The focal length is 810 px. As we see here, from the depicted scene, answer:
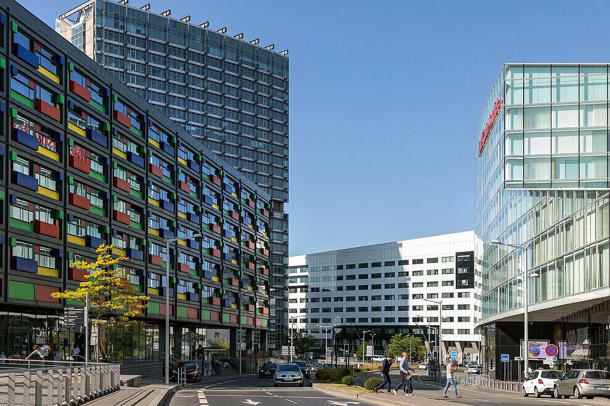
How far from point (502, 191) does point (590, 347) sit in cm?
1726

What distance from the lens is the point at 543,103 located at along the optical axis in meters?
63.2

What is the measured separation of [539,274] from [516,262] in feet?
19.9

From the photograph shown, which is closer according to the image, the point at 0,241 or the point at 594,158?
the point at 0,241

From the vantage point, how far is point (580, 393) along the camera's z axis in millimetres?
41360

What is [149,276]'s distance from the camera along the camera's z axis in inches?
2895

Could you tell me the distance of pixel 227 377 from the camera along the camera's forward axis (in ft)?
257

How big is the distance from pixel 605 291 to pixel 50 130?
36.8 metres

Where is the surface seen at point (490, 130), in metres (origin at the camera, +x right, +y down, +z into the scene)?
(16.91, -6.64, 74.05)

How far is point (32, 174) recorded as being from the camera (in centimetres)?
5199

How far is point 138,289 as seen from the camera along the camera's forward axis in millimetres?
70719

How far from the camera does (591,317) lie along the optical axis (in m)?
55.7

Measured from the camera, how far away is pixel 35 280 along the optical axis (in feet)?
170

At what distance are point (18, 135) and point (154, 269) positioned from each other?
27325 millimetres

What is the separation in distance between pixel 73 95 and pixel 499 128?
34.4 metres

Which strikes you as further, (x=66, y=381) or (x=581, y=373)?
(x=581, y=373)

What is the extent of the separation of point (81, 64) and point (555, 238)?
36.6 metres

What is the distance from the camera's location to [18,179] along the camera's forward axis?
49894mm

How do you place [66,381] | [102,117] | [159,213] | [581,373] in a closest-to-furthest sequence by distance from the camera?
[66,381]
[581,373]
[102,117]
[159,213]

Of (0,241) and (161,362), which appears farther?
(161,362)

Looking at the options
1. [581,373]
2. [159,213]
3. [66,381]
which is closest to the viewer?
[66,381]

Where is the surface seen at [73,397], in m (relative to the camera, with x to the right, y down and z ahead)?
(-6.75, 5.66, 23.56)

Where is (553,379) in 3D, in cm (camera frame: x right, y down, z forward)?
(1433, 1022, 4686)
